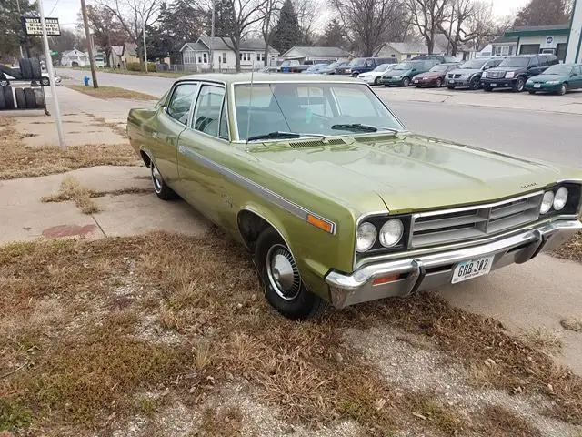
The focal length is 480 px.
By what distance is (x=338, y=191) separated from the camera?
274 centimetres

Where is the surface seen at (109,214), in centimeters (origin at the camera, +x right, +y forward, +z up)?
(-211, 562, 5)

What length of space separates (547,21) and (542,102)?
63.0 metres

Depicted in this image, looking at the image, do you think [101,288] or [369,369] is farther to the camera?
[101,288]

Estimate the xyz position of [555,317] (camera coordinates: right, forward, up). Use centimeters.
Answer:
(193, 354, -72)

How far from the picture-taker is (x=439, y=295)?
3789 millimetres

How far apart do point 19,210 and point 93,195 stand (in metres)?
0.93

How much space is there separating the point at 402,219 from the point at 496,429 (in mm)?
1174

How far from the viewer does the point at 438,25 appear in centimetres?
5731

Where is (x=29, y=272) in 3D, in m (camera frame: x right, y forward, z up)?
(-2.18, 4.03, -0.45)

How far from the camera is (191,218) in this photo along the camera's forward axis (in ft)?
18.0

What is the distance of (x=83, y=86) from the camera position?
32.2 meters

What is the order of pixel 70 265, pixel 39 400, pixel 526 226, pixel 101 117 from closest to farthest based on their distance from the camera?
pixel 39 400
pixel 526 226
pixel 70 265
pixel 101 117

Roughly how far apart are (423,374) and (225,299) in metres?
1.52

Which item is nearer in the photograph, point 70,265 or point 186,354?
point 186,354

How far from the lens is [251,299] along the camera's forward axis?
3604 millimetres

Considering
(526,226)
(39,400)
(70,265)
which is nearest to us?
(39,400)

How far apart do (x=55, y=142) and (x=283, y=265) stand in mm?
8827

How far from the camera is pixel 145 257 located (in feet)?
14.1

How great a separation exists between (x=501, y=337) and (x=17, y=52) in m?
85.6

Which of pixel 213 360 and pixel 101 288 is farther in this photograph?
pixel 101 288

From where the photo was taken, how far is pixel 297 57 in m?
75.6

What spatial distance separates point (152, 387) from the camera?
8.86 ft
